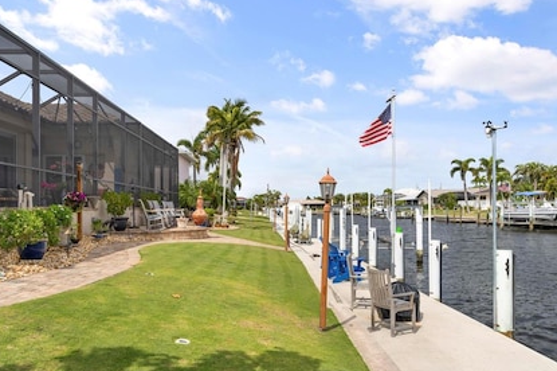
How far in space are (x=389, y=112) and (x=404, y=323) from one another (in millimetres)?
9005

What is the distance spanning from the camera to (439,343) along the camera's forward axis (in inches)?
278

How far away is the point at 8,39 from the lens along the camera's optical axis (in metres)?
13.0

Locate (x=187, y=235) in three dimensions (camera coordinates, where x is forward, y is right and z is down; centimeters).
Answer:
(1902, -410, 228)

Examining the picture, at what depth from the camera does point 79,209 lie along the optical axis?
1340 cm

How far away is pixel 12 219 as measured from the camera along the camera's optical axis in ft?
30.1

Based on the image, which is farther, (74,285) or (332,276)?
(332,276)

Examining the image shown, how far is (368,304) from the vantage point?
969 cm

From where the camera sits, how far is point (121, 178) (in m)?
20.8

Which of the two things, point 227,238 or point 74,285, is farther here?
point 227,238

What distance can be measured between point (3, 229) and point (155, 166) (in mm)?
18325

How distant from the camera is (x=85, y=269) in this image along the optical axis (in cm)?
930

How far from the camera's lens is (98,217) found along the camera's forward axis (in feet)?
58.6

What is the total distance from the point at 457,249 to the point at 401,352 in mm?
29600

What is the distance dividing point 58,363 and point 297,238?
2310cm

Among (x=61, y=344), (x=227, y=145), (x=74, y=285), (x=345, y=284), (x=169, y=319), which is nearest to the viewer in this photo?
(x=61, y=344)

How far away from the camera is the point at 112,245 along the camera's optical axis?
14.4m

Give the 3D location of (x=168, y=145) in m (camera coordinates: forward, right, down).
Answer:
(31.37, -8.07, -2.83)

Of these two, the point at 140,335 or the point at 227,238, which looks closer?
the point at 140,335

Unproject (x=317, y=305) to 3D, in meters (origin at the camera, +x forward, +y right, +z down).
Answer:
(9.40, 0.85, 2.67)

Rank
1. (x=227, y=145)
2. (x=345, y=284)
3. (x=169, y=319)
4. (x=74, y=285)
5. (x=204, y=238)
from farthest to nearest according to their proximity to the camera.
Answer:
1. (x=227, y=145)
2. (x=204, y=238)
3. (x=345, y=284)
4. (x=74, y=285)
5. (x=169, y=319)

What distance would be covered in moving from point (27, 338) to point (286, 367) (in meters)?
3.04

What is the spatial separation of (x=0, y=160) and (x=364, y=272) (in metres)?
11.7
